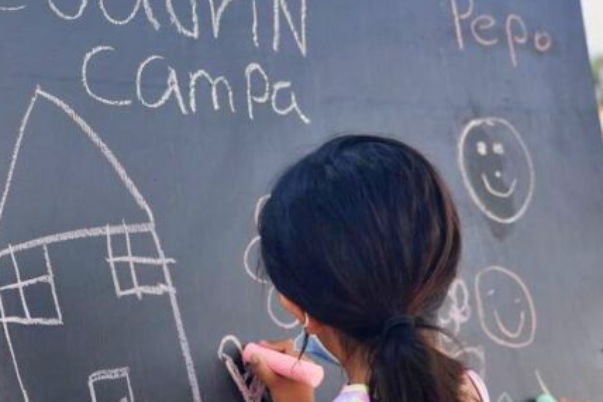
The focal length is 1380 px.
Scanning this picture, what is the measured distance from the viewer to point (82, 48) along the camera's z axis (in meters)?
2.21

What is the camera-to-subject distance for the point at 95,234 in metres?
2.15

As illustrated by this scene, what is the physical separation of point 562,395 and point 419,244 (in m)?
1.21

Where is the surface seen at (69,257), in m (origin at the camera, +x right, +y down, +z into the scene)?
(-0.35, 0.09, 2.11)

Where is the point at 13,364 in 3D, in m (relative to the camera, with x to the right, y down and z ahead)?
(-0.42, 0.24, 2.01)

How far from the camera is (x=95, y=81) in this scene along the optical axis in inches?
87.5

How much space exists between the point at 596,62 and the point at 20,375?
4267 cm

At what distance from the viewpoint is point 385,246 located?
5.74ft

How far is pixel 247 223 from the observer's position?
2357mm

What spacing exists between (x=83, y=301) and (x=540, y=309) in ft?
3.74

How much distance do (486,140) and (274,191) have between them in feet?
3.89

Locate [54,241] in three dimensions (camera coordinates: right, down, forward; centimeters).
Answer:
(-38, 6, 210)

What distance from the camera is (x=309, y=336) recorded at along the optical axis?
7.37 feet

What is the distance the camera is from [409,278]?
1766mm

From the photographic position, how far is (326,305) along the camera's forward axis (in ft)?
5.81

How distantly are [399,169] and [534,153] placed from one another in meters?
1.28

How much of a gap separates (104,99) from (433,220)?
2.26 ft

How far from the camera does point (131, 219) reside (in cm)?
221
